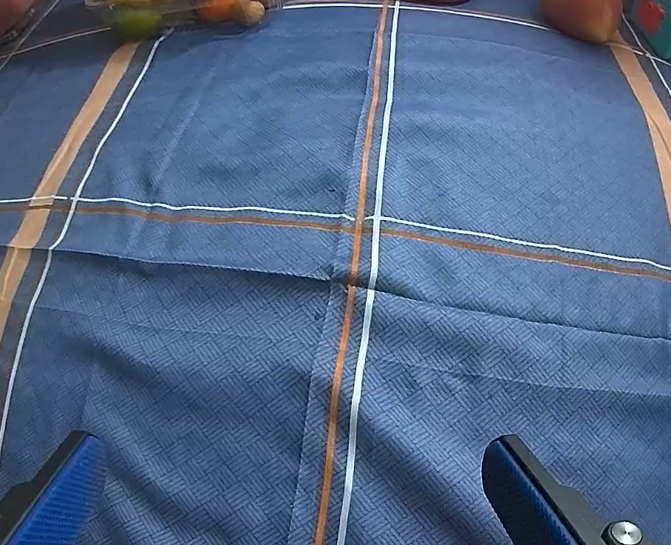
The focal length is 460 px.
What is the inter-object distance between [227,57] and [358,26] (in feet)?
0.346

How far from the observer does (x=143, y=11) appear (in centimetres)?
31.9

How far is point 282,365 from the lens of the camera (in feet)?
0.687

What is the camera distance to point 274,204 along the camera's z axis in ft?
0.825

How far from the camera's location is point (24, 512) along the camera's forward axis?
0.063m

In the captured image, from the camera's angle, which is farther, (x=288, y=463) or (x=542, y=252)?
(x=542, y=252)

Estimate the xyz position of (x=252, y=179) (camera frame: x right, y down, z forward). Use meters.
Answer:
(-0.048, -0.055, 0.260)

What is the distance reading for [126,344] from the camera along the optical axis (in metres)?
0.219

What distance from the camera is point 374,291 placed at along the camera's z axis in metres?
0.224

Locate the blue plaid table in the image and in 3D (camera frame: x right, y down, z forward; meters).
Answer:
(251, 137), at (-0.052, -0.086, 0.276)

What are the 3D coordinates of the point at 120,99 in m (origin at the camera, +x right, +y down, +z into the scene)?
(-0.167, -0.141, 0.312)

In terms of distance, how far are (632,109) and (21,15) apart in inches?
26.44

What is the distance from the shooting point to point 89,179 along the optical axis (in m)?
0.274

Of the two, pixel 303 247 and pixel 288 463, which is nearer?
pixel 288 463

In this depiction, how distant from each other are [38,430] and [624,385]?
12.34 inches

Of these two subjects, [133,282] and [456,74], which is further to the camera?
[456,74]

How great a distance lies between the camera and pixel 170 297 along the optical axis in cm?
23.0

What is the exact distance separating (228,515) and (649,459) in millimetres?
210
